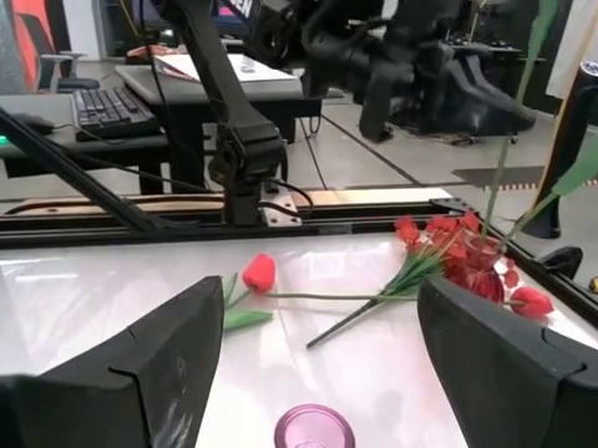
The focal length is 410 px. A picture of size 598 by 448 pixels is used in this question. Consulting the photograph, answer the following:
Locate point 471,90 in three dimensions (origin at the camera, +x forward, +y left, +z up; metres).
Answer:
(0.330, -0.139, 0.108)

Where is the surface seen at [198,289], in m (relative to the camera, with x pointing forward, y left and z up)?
(0.093, 0.023, -0.015)

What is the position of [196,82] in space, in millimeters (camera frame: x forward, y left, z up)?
(935, 242, 332)

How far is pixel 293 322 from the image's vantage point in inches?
16.81

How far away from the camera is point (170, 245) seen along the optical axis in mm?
555

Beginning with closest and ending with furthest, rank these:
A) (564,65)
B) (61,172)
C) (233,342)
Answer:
(233,342) < (61,172) < (564,65)

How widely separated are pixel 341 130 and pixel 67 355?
4.721 meters

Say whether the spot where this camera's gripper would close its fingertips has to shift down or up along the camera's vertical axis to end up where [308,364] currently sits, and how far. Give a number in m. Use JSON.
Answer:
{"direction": "down", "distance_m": 0.112}

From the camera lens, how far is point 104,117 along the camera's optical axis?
0.808 meters

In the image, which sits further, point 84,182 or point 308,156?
point 308,156

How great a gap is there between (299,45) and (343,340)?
30.5 cm

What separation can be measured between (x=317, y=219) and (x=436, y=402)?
1.074 ft

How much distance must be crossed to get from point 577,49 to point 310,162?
4.136m

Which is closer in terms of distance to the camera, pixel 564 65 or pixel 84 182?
pixel 84 182

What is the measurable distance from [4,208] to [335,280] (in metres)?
0.586

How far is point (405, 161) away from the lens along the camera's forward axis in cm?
392.1

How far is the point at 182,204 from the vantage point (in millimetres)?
667

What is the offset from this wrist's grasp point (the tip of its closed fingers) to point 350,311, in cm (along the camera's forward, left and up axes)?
(34.1, -5.1, -7.9)

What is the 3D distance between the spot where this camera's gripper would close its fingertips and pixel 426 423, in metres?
0.277

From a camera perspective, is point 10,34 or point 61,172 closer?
point 61,172

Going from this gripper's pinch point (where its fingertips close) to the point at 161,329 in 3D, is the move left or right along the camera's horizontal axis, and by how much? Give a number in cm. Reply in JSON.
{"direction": "left", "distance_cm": 3.1}

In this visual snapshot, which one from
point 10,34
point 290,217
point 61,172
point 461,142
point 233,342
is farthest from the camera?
point 461,142

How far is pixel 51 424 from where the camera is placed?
3.9 centimetres

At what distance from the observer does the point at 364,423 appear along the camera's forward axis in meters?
0.323

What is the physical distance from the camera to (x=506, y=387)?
71 millimetres

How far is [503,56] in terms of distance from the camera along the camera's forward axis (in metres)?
4.609

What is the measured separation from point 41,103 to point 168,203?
0.638 meters
